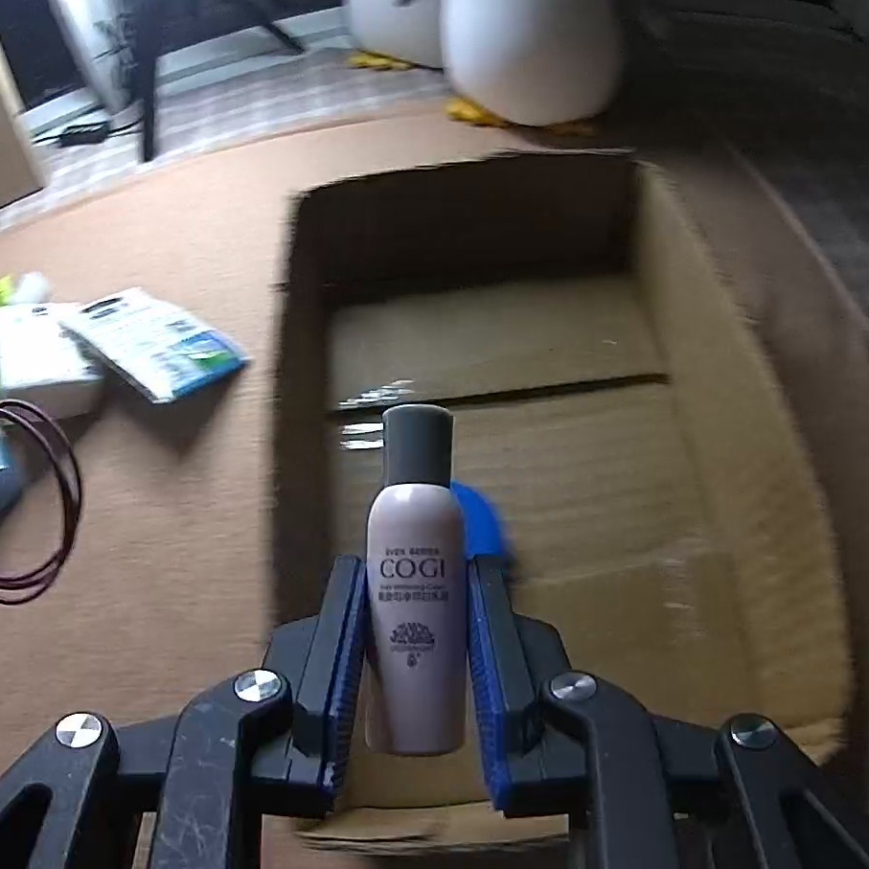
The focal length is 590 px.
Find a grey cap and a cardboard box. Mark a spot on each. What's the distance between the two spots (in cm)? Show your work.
Grey cap: pixel (419, 433), depth ≈ 12.3 cm
Cardboard box: pixel (552, 299), depth ≈ 27.8 cm
Offset across the image ≈ 9.0 cm
Depth offset = 27.8 − 12.3 = 15.5 cm
Total distance = √(offset across the image² + depth offset²) = √(9.0² + 15.5²) = 17.9 cm
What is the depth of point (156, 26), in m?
0.355
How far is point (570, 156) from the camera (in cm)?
24.6
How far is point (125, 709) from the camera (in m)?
0.205
